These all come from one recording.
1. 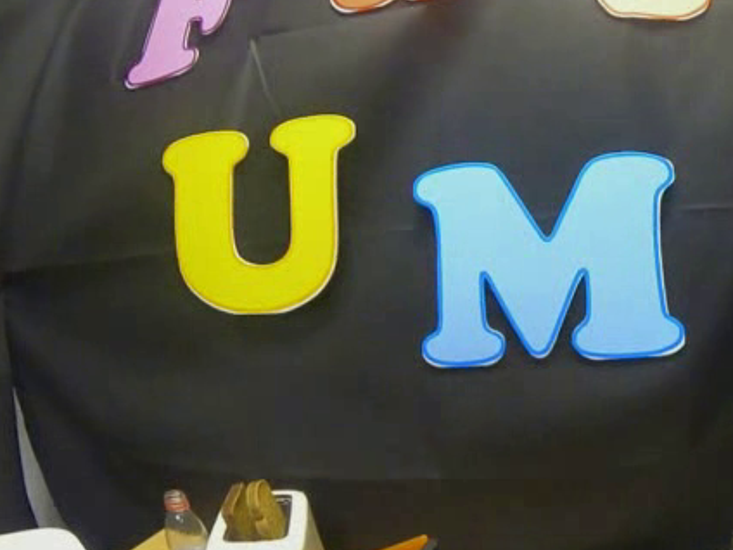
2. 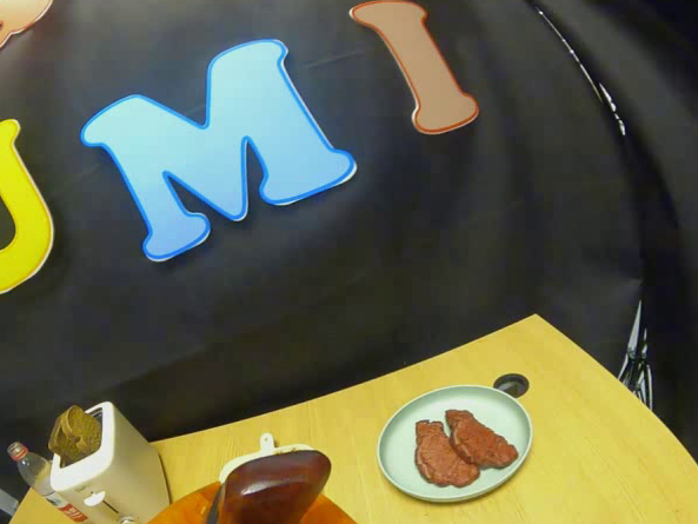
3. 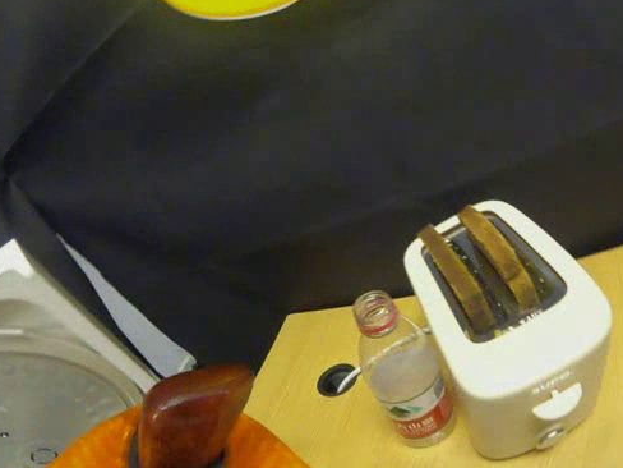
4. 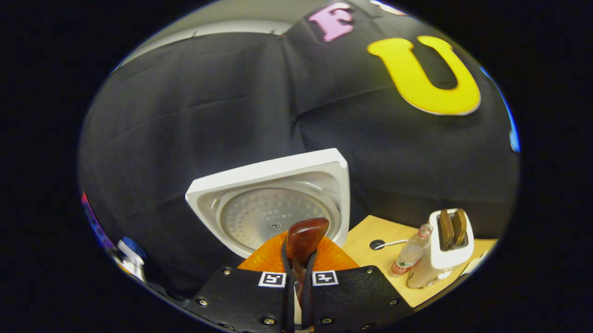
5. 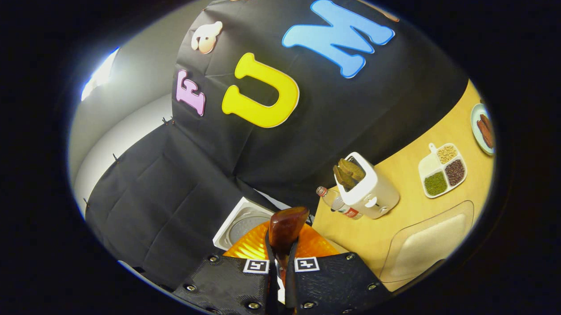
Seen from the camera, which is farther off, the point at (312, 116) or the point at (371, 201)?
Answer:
the point at (312, 116)
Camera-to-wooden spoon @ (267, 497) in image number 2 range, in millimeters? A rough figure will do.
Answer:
75 mm
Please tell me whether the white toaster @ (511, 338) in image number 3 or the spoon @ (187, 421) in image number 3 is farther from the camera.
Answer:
the white toaster
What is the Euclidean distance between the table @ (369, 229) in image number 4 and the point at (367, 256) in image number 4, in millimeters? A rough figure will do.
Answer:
146 mm
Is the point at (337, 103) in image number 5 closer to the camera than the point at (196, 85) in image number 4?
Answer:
yes
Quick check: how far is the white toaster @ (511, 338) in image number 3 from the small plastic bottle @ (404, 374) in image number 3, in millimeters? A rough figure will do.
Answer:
92 mm
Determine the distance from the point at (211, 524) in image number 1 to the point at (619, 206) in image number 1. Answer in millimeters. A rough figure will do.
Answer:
883 mm
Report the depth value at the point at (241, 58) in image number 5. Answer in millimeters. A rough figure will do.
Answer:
432 mm
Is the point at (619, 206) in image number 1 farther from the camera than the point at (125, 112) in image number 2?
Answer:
yes
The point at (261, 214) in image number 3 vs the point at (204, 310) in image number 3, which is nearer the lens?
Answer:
the point at (261, 214) in image number 3
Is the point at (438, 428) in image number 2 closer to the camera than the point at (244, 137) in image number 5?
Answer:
yes
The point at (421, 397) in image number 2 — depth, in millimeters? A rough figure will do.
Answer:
495 mm
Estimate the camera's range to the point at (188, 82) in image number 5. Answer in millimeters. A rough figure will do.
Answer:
599 mm
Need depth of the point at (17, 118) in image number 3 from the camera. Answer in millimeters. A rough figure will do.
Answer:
469 mm
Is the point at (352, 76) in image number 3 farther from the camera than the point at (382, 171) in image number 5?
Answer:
no
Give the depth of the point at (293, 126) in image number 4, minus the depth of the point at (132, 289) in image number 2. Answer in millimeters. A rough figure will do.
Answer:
94 mm
